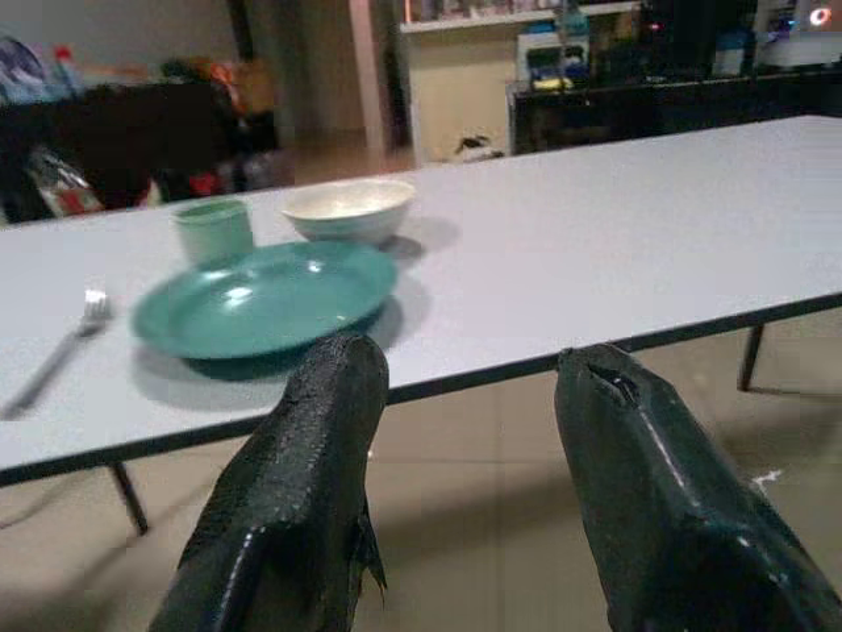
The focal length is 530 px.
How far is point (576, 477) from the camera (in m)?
0.09
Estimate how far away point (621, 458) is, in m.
0.07
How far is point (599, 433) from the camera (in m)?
0.08
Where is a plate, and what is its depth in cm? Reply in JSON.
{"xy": [282, 296], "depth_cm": 49.5}
